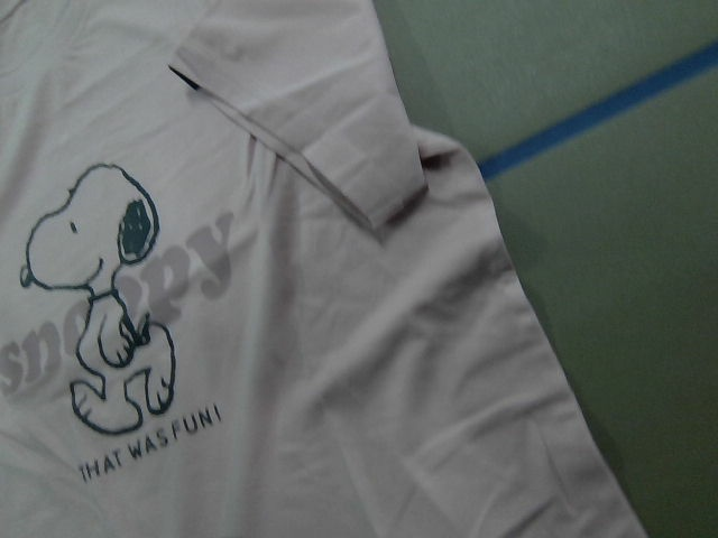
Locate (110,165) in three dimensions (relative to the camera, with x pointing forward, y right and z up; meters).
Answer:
(0.336, -0.162, 0.066)

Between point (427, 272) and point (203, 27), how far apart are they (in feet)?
0.679

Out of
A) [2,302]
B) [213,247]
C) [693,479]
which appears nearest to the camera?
[693,479]

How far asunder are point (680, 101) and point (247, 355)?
0.241 m

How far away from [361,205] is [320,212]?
2.6 cm

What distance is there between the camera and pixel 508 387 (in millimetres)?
237

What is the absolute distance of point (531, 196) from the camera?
0.241m

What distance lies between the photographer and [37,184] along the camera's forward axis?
0.358 meters

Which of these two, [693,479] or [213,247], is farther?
[213,247]

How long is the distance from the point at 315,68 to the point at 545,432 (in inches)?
8.68

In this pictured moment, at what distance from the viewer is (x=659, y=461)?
0.213m

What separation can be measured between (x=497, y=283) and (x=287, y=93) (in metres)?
0.157

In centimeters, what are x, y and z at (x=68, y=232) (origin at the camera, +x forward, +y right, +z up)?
(34.3, -19.3, 2.3)

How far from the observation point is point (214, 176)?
0.306 m

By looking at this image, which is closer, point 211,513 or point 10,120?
point 211,513

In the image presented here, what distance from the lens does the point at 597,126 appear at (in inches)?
9.21

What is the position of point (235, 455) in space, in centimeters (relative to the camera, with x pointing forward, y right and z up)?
(28.4, -6.9, -10.3)

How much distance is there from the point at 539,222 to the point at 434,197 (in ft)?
0.165

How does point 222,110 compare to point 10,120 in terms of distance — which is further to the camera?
point 10,120

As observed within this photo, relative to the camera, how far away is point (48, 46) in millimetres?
368

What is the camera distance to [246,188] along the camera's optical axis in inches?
11.69

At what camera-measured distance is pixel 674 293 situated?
0.713 feet

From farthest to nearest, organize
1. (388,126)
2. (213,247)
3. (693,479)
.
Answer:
1. (213,247)
2. (388,126)
3. (693,479)
